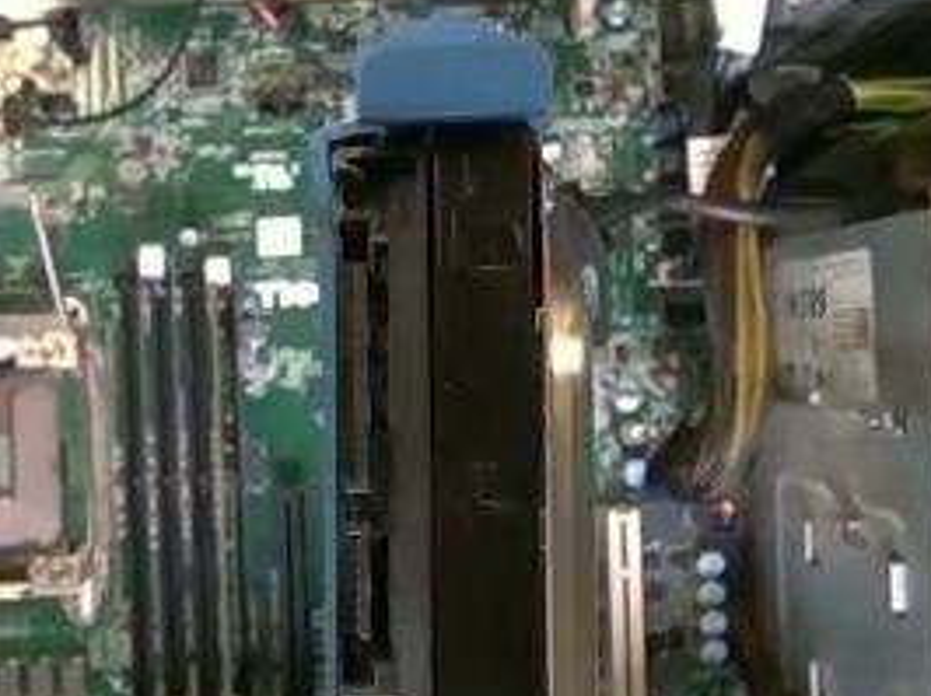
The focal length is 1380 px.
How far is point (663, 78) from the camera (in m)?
0.432
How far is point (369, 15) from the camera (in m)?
0.437
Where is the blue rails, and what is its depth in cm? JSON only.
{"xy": [439, 85], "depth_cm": 12.7}
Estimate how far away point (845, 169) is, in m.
0.397
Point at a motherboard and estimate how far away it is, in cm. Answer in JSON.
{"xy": [54, 470], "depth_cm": 43.6}
